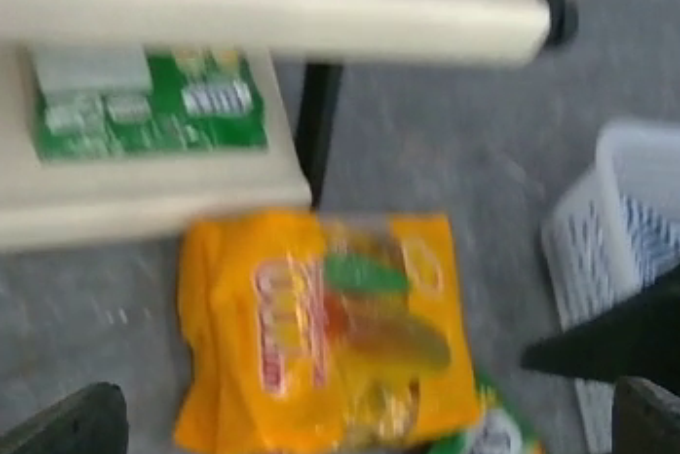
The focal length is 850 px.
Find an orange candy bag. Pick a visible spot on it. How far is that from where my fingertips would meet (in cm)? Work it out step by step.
Where the fingertips would meet: at (364, 393), depth ≈ 14.9 cm
Orange candy bag: at (318, 299), depth ≈ 45.2 cm
Ahead = object depth - fingertip depth = 45.2 - 14.9 = 30.3 cm
Right of the fingertips ≈ -2.9 cm
Down from the fingertips ≈ -1.2 cm
Distance = √(ahead² + right² + down²) = √(30.3² + (-2.9)² + (-1.2)²) = 30.5 cm
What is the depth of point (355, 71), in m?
0.605
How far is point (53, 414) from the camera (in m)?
0.121
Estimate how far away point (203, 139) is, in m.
0.479
